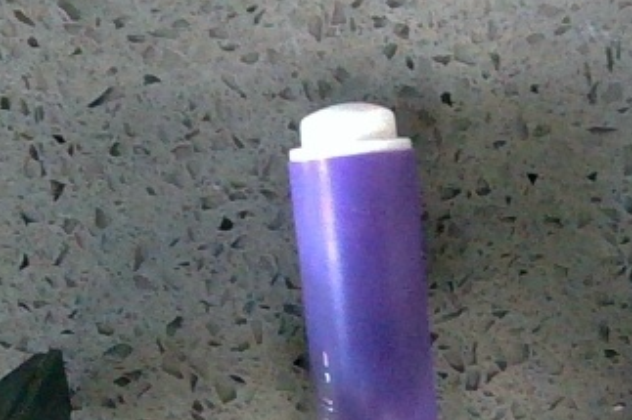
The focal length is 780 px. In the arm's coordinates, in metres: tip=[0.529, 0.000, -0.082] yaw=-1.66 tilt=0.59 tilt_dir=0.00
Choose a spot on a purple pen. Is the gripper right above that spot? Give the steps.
Purple pen: pixel (355, 180)
Going straight down, the gripper lands at: (369, 386)
Offset right in the picture ~ -0.003 m
Offset up in the picture ~ 0.025 m
Picture right, in the arm's axes = (cos(yaw), sin(yaw)) = (cos(-1.66), sin(-1.66)) = (-0.089, -0.996)
Picture up, in the arm's axes = (-sin(yaw), cos(yaw)) = (0.996, -0.089)
Move = offset right * picture right + offset up * picture up = -0.003 * (-0.089, -0.996) + 0.025 * (0.996, -0.089) = (0.025, 0.001) m
Target = tip + move = (0.529, 0.000) + (0.025, 0.001) = (0.554, 0.001) m
Length of the move = sqrt(0.025**2 + 0.001**2) = 0.025 m
Lined up (within 0.02 m)? 0.025 >= 0.02, so no
